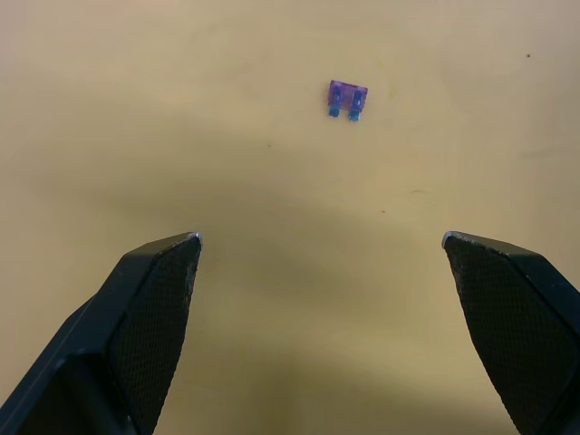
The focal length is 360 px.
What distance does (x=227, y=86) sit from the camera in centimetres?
17.1

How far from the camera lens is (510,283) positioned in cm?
7.2

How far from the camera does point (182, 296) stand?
85 mm

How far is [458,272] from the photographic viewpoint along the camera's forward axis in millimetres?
95

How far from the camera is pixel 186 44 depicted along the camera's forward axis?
7.06 inches

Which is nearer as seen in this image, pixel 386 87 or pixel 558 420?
pixel 558 420

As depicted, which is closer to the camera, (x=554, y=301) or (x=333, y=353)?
(x=554, y=301)

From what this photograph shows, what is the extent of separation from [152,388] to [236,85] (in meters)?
0.141

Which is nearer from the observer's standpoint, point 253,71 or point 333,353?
point 333,353

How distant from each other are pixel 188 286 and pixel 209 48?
13.7 centimetres

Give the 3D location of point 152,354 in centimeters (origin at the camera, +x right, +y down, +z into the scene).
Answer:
(-2.7, 2.7, 6.9)

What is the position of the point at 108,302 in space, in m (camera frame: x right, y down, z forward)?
(-0.032, 0.015, 0.063)

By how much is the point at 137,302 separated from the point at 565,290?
0.078m

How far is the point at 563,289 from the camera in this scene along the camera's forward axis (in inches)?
2.57

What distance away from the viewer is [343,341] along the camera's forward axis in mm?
112

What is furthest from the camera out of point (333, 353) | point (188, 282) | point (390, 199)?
point (390, 199)

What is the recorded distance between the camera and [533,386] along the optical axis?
0.217 feet

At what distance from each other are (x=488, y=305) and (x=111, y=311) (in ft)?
0.257

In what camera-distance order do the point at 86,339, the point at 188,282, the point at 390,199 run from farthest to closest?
the point at 390,199
the point at 188,282
the point at 86,339

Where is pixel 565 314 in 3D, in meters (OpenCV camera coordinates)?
(0.047, 0.017, 0.060)

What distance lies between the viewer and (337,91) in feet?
0.545

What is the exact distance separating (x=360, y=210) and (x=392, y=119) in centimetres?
5.5
